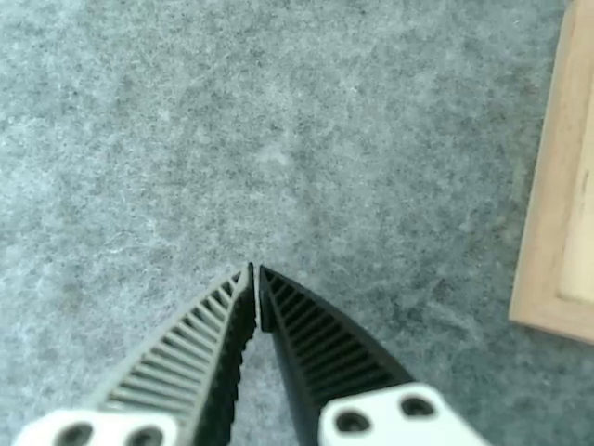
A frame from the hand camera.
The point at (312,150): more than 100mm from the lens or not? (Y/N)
Y
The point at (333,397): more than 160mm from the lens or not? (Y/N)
N
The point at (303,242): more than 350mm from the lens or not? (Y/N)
N
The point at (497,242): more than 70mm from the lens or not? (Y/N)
Y
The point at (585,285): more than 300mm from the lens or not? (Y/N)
N
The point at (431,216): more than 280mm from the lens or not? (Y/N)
N
